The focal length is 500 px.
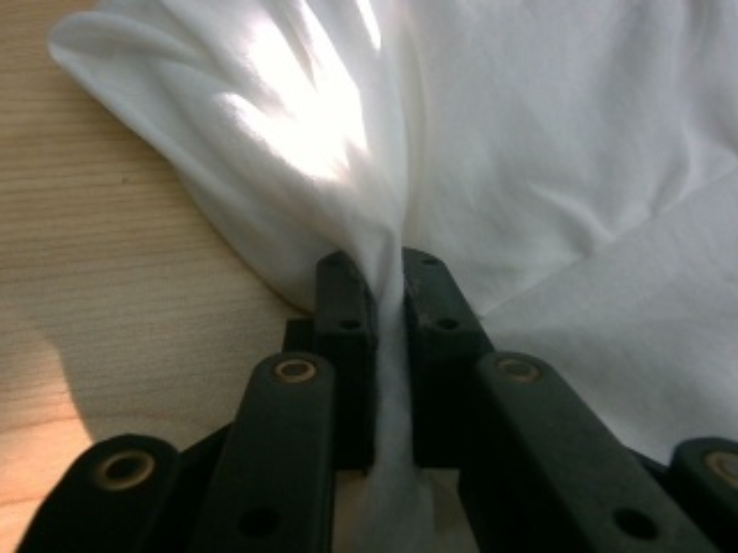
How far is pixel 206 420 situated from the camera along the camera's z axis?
100mm

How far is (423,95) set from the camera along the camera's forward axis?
14.1cm

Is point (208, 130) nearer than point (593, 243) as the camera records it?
Yes

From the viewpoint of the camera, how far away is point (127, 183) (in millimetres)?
121

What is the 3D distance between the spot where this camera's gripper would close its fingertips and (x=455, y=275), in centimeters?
2.0

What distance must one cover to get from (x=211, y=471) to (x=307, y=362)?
0.020 meters

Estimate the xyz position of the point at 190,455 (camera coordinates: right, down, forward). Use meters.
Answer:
(-0.023, 0.023, 0.062)

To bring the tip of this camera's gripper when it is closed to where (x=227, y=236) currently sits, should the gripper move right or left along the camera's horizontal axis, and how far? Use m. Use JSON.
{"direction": "left", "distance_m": 0.030}

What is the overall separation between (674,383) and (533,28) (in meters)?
0.120

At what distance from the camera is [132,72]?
0.357 ft

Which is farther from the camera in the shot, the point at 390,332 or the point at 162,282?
the point at 162,282

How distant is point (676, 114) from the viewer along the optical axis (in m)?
0.168

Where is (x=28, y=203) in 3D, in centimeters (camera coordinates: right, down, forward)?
(-8.2, -1.8, 11.4)

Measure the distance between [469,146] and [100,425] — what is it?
4.35 inches

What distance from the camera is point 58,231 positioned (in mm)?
112

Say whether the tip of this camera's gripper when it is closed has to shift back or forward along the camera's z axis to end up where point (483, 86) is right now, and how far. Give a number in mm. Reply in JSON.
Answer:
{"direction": "forward", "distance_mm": 36}

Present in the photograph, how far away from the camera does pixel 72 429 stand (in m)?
0.094

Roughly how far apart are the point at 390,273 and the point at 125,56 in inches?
3.06

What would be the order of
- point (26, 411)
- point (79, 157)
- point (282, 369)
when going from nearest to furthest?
1. point (282, 369)
2. point (26, 411)
3. point (79, 157)

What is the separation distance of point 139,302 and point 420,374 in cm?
6.7

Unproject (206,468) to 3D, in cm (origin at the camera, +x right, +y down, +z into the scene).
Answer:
(-2.1, 2.5, 6.3)

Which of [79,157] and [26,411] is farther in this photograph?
[79,157]

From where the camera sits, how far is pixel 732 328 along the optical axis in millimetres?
124

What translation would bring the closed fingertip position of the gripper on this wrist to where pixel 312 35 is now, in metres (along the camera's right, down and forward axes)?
(-0.014, -0.065, 0.003)

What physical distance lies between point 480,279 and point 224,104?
0.222 feet

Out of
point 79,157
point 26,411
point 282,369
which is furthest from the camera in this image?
point 79,157

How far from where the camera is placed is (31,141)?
0.401 ft
